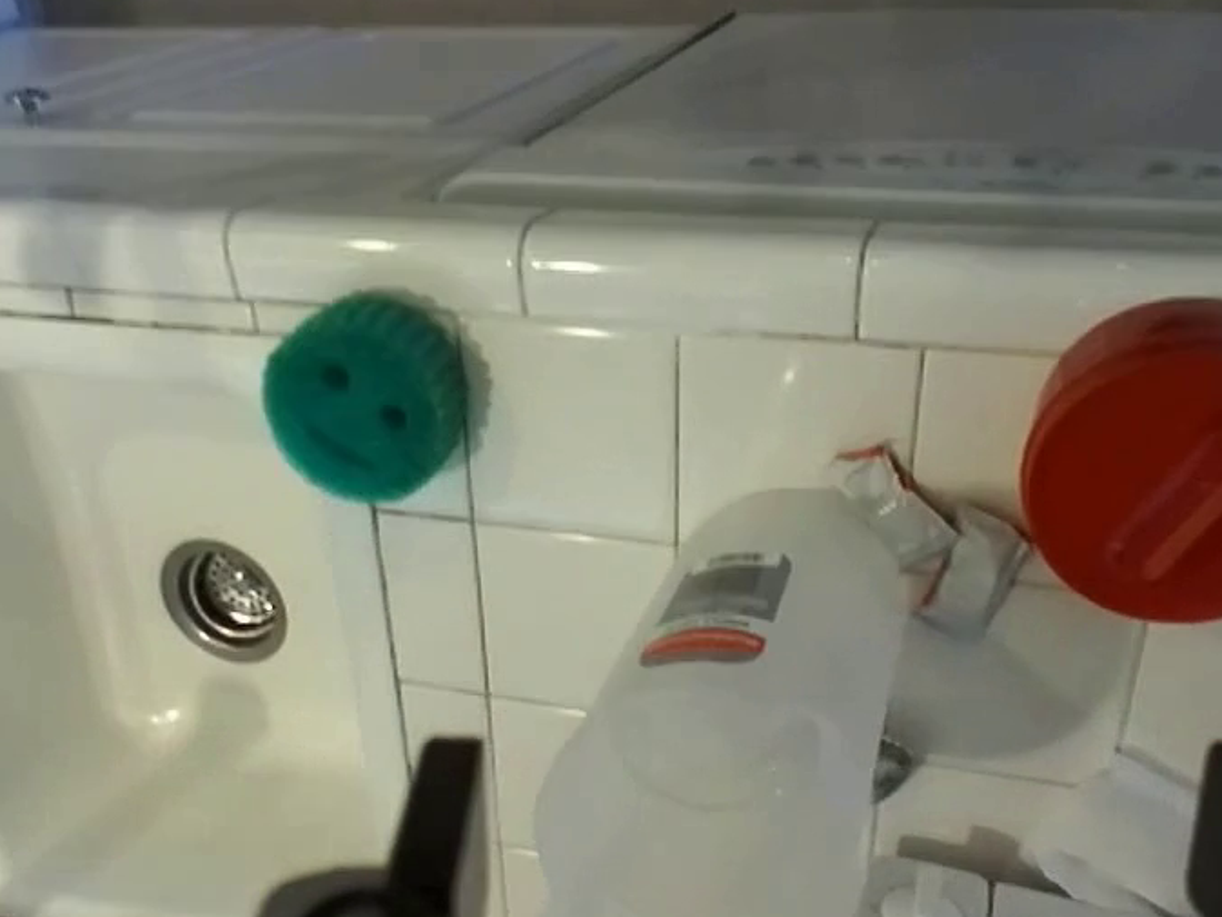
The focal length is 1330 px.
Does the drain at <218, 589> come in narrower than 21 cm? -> Yes
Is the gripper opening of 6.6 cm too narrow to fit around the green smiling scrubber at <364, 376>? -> Yes
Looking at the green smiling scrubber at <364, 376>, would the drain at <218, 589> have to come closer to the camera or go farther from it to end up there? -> Closer
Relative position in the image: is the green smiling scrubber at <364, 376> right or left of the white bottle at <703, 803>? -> Left
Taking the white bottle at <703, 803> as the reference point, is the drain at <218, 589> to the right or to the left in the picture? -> Left
